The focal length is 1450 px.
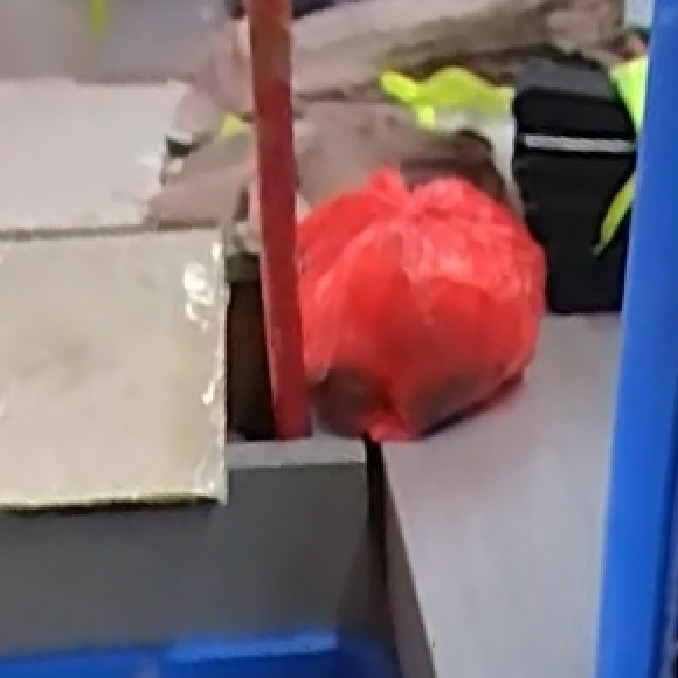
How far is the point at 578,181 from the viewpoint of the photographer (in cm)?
102.6

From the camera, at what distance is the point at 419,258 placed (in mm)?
911

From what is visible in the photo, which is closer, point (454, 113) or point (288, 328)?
point (288, 328)

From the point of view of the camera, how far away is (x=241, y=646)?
95.4 centimetres

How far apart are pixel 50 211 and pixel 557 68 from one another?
0.481 metres

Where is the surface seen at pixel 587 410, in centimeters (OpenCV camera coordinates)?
(17.3, 4.9, 99.8)

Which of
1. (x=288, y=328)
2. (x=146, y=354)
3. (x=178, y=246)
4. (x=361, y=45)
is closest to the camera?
(x=288, y=328)

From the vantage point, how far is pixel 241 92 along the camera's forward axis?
165.5 centimetres

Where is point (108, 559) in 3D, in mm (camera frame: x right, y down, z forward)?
(-154, 147, 965)

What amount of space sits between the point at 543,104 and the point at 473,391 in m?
0.251

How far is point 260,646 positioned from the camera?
952 millimetres

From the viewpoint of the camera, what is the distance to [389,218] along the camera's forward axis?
0.975m

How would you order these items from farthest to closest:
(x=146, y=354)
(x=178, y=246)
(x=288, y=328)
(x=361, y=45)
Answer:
(x=361, y=45) > (x=178, y=246) > (x=146, y=354) > (x=288, y=328)

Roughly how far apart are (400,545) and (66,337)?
0.311 metres

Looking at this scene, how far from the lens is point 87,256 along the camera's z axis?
117.8 cm

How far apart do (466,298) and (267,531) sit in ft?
0.647

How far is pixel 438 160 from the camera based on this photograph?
1240mm

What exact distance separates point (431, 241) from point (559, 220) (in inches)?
6.71

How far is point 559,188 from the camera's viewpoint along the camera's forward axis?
1042 mm

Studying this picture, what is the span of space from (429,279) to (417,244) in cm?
2.3

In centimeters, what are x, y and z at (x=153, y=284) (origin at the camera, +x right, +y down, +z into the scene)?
(-13.5, -3.9, 108.1)

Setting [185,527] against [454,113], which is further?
[454,113]
